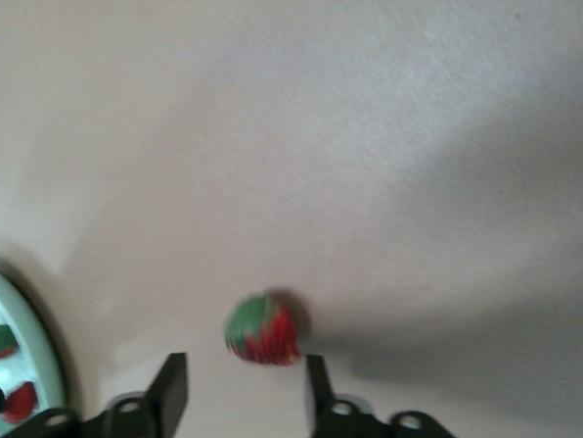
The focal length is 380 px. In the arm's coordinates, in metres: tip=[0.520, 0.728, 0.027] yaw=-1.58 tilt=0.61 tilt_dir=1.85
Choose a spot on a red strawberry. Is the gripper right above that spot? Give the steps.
Red strawberry: at (21, 402)
Spot straight below the gripper: (259, 363)
Offset right in the picture: about -0.265 m
Offset up in the picture: about -0.135 m
Picture right, in the arm's axes = (cos(yaw), sin(yaw)) = (cos(-1.58), sin(-1.58)) = (-0.009, -1.000)
Picture up, in the arm's axes = (-sin(yaw), cos(yaw)) = (1.000, -0.009)
Move = offset right * picture right + offset up * picture up = -0.265 * (-0.009, -1.000) + (-0.135) * (1.000, -0.009) = (-0.133, 0.266) m
Goal = tip + move = (0.520, 0.728) + (-0.133, 0.266) = (0.387, 0.994) m
Distance to move = sqrt((-0.133)^2 + 0.266^2) = 0.297 m
Lined up (within 0.02 m)? 0.297 >= 0.02, so no
